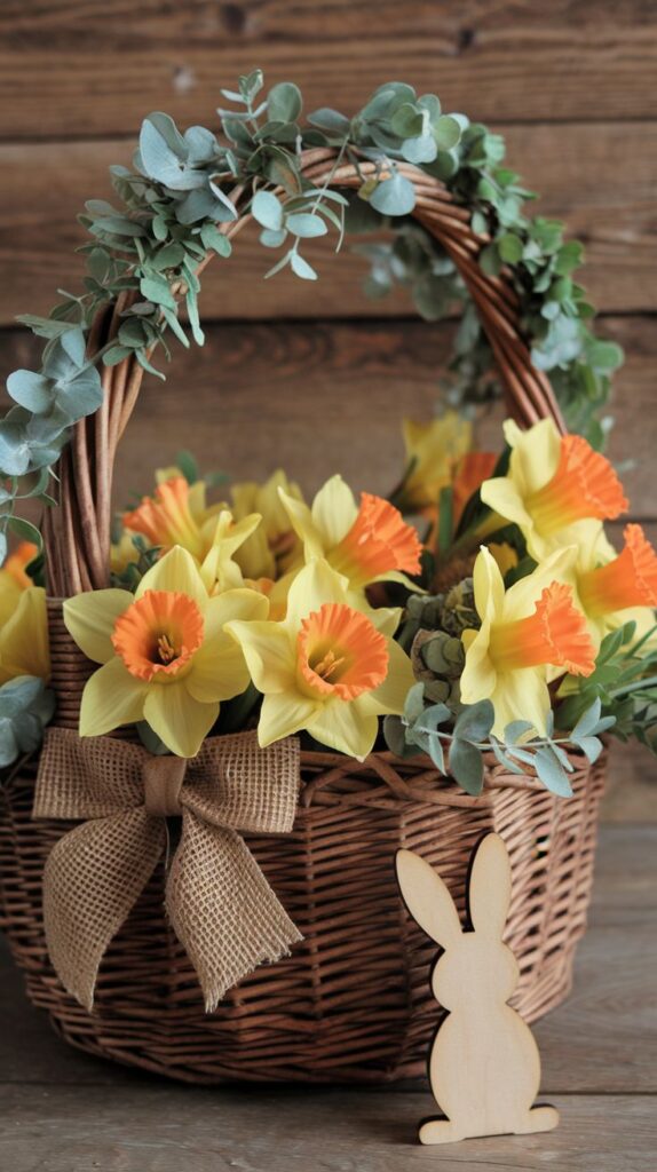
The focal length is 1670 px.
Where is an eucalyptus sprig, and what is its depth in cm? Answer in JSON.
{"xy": [481, 742], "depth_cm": 83.4}
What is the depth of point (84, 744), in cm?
84.9
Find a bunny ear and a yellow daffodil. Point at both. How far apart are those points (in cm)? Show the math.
Bunny ear: pixel (490, 887), depth ≈ 83.2 cm
Yellow daffodil: pixel (160, 651), depth ≈ 83.4 cm
Gap in the image plane ≈ 20.2 cm
Depth gap = 83.4 - 83.2 = 0.2 cm
Total distance = √(gap in the image plane² + depth gap²) = √(20.2² + 0.2²) = 20.2 cm
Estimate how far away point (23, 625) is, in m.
0.891
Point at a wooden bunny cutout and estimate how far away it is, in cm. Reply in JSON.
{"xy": [475, 1006], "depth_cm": 82.2}
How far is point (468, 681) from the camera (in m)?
0.821
